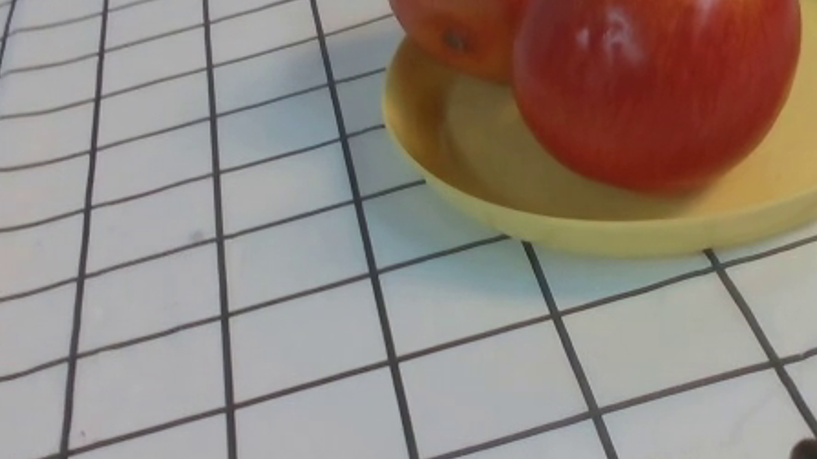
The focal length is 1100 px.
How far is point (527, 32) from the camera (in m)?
0.318
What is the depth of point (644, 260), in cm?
32.1
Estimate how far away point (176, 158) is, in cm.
41.3
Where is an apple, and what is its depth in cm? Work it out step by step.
Pixel: (657, 55)
Opposite edges: (531, 2), (787, 87)
Span in the image = √((787 - 531)² + (87 - 2)²) = 270 px
True span ≈ 7.5 cm
Distance from the camera = focal length · true span / span in the image = 1100 · 7.5 / 270 = 30.6 cm
